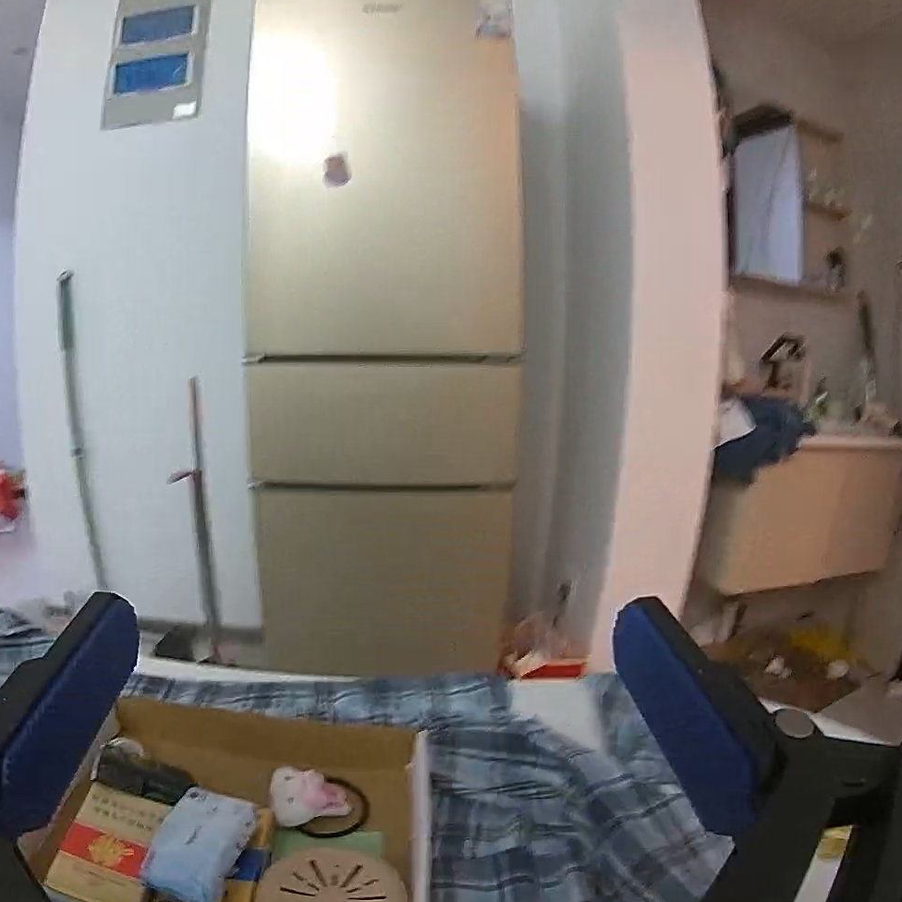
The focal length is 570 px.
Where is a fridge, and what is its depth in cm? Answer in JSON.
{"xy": [385, 173], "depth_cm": 98.0}
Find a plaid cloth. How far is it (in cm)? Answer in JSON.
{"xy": [576, 861], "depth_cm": 25.4}
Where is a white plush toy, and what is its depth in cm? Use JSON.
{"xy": [298, 795], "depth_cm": 30.4}
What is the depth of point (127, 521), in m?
1.690
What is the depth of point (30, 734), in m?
0.065
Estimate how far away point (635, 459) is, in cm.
115.3
